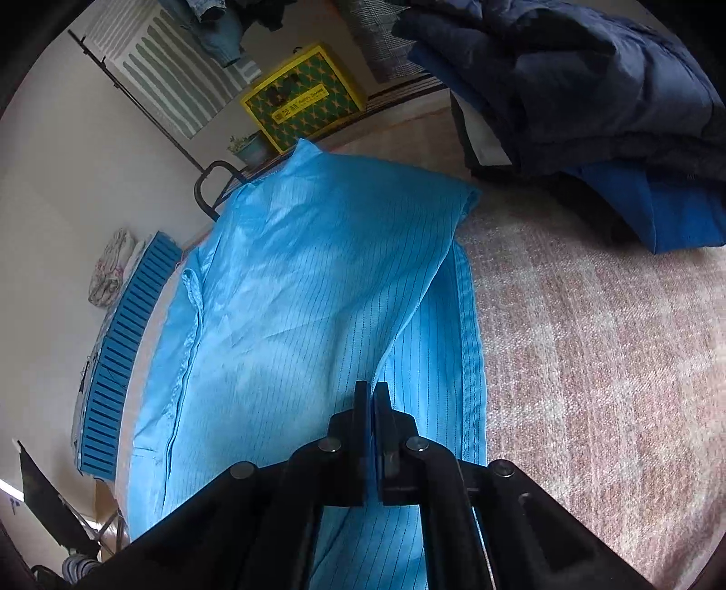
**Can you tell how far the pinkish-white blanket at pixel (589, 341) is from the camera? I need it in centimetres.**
roughly 11.4 centimetres

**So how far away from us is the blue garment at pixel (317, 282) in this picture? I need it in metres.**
roughly 0.227 metres

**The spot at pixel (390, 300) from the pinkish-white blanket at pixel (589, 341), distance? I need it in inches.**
roughly 4.8 inches

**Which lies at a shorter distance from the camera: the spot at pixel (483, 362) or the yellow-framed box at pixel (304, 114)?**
the spot at pixel (483, 362)

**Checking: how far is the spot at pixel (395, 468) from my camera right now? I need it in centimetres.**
roughly 7.5 centimetres

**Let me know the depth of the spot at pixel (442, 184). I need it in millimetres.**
roughly 204 millimetres

